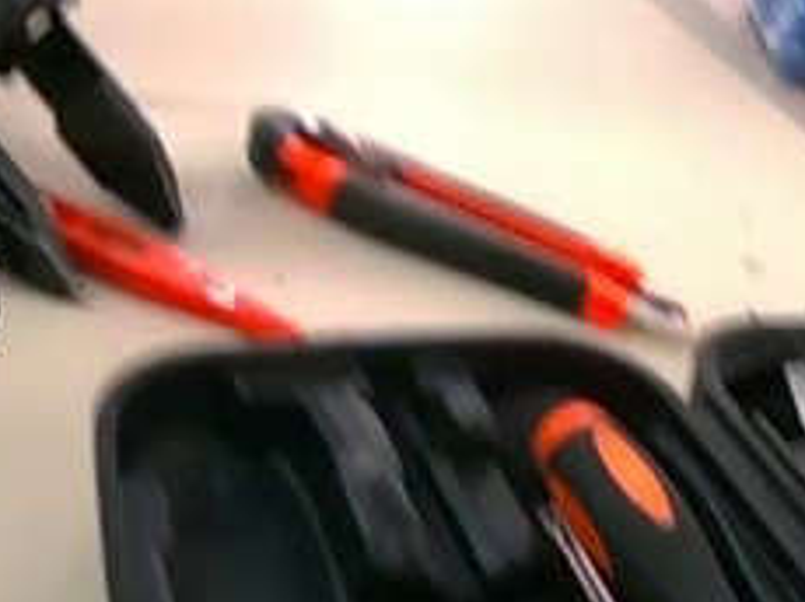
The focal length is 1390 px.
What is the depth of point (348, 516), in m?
0.289
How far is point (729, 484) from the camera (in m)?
0.306
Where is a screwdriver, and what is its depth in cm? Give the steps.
Location: (607, 484)
Edge pixels: (603, 572), (686, 514)
Size in pixels = sqrt((686 - 603)^2 + (572 - 514)^2) = 101 px
Real size: about 2.2 cm
Depth = focal length * real size / size in pixels = 1390 * 2.2 / 101 = 30.3 cm
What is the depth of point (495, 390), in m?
0.340
